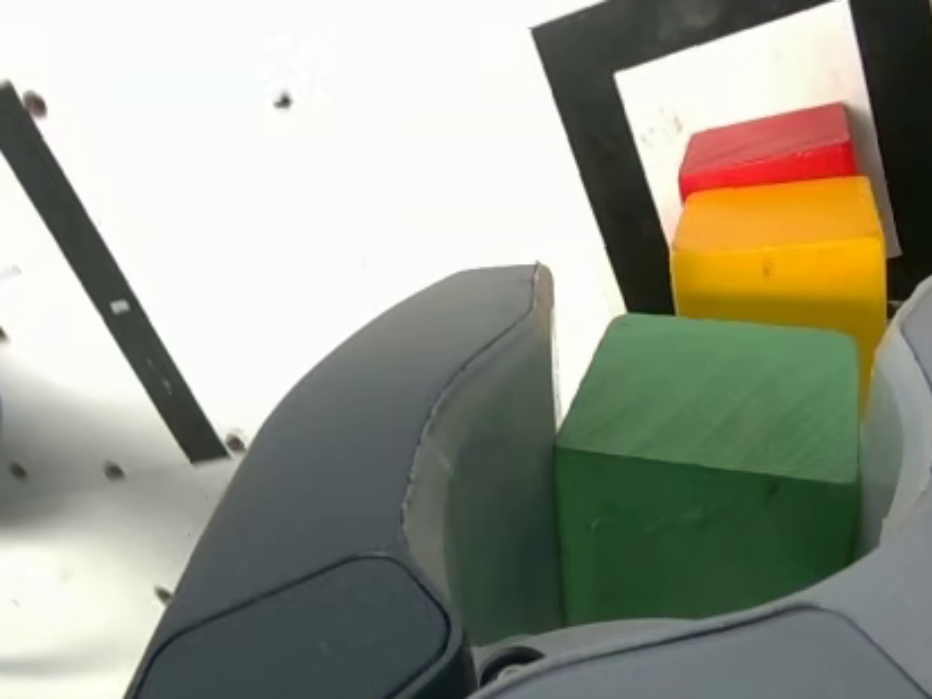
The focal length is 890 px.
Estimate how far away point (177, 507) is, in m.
0.361
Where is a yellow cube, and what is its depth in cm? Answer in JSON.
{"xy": [777, 256], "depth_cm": 16.7}
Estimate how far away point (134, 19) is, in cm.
26.4
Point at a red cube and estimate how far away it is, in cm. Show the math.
Position in the image: (763, 148)
Endpoints: (682, 162), (854, 137)
Size in pixels = √((854 − 682)² + (162 − 137)²) = 174 px
Real size ≈ 4.1 cm
Depth = focal length × real size / size in pixels = 890 × 4.1 / 174 = 21.0 cm
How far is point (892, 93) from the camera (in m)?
0.224
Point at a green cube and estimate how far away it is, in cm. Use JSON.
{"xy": [711, 471], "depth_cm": 11.5}
